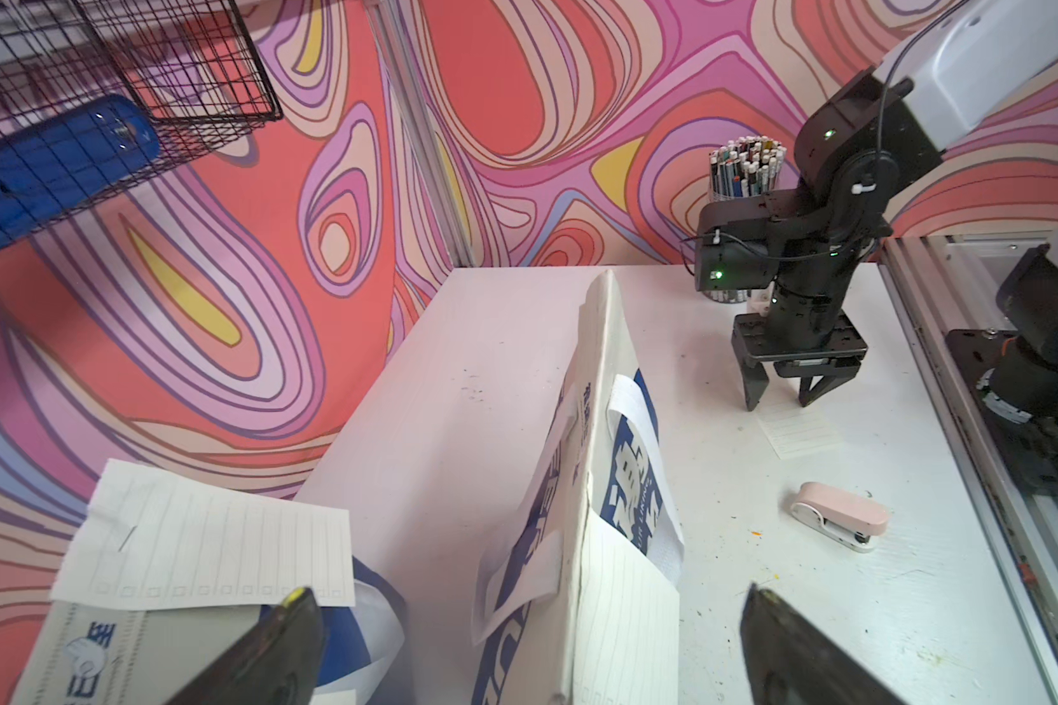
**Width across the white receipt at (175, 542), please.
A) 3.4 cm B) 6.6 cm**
B)

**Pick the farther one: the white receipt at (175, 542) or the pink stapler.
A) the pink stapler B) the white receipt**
A)

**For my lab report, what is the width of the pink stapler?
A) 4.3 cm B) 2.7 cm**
A)

